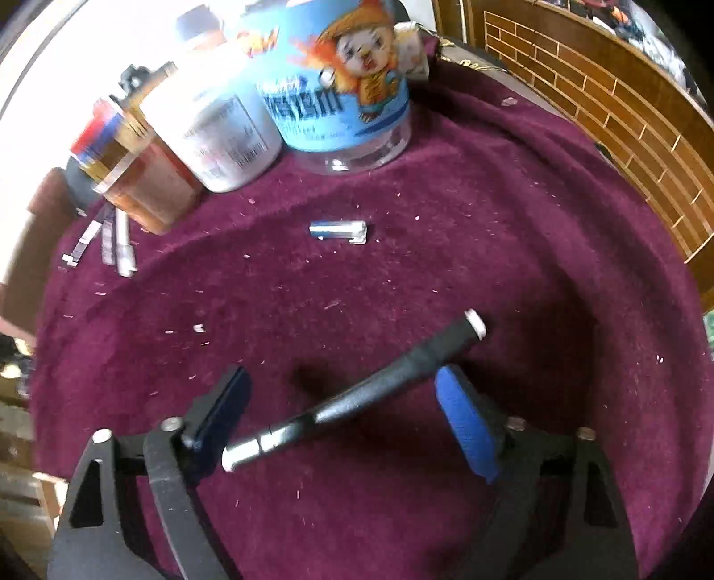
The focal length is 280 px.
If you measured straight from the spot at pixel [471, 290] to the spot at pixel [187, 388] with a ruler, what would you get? About 0.178 metres, straight-line.
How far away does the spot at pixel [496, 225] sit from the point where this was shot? The depth is 0.136 metres.
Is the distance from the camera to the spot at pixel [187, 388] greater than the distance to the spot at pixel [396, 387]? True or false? true
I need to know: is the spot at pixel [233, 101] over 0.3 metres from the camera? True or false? false
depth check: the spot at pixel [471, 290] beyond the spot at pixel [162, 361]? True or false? false
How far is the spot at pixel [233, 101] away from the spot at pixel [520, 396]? Estimated: 0.245 metres.
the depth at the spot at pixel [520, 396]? It's roughly 0.104 metres from the lens.
